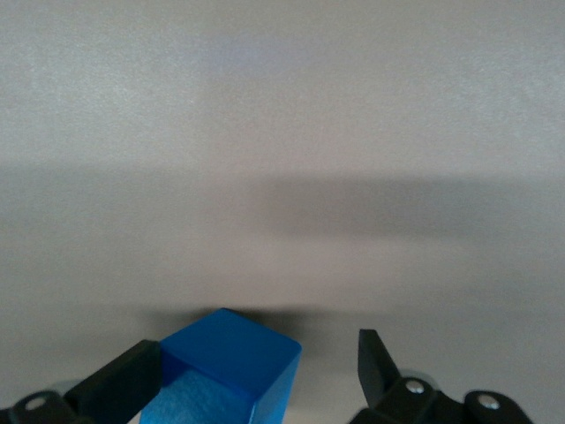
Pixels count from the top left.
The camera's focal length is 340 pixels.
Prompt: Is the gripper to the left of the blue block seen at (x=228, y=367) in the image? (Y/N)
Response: N

